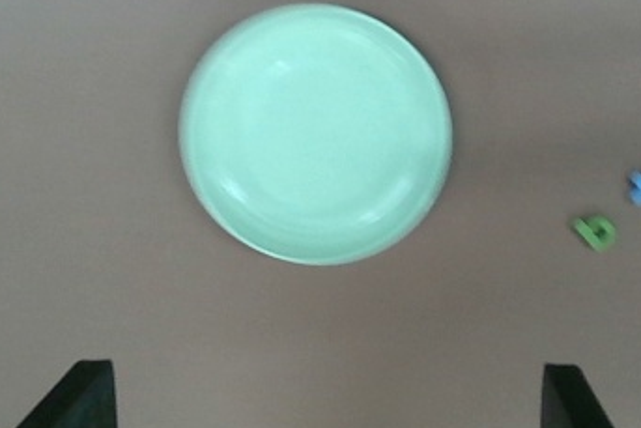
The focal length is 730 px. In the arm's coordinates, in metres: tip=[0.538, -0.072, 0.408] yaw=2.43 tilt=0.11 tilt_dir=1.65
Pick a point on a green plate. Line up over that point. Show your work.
Green plate: at (316, 118)
Spot straight below the gripper: (321, 126)
Offset right in the picture ~ -0.004 m
Offset up in the picture ~ 0.006 m
Picture right, in the arm's axes = (cos(yaw), sin(yaw)) = (cos(2.43), sin(2.43)) = (-0.757, 0.653)
Picture up, in the arm's axes = (-sin(yaw), cos(yaw)) = (-0.653, -0.757)
Move = offset right * picture right + offset up * picture up = -0.004 * (-0.757, 0.653) + 0.006 * (-0.653, -0.757) = (-0.001, -0.007) m
New position = tip + move = (0.538, -0.072) + (-0.001, -0.007) = (0.537, -0.079) m
Length of the move = sqrt((-0.001)**2 + (-0.007)**2) = 0.007 m
Already lined up (within 0.02 m)? 0.007 < 0.02, so yes
